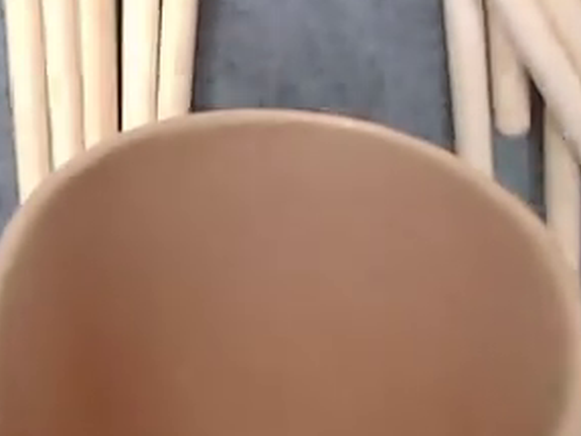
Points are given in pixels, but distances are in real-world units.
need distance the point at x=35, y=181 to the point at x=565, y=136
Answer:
about 8.9 centimeters
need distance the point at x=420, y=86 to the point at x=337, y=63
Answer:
about 1.5 centimeters
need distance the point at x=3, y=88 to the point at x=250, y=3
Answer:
about 4.4 centimeters
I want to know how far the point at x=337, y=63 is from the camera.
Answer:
about 15.6 centimeters
